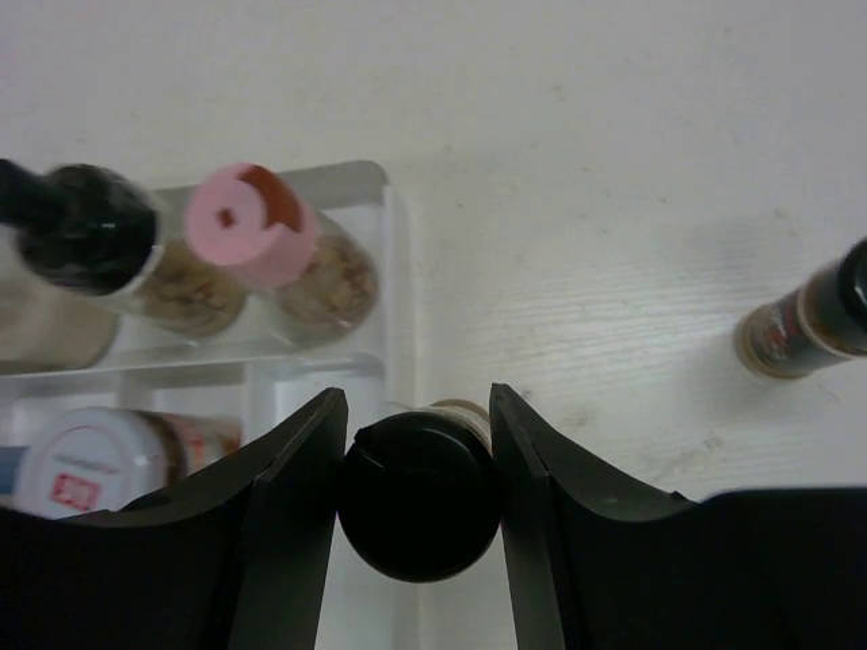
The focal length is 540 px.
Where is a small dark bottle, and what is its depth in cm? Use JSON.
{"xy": [799, 335], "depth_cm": 21.6}
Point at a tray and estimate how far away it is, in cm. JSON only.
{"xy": [241, 375], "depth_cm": 31.5}
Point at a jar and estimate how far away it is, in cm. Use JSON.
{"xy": [98, 459], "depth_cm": 21.7}
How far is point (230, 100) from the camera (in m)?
0.369
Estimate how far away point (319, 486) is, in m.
0.115
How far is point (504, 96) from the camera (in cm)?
33.3
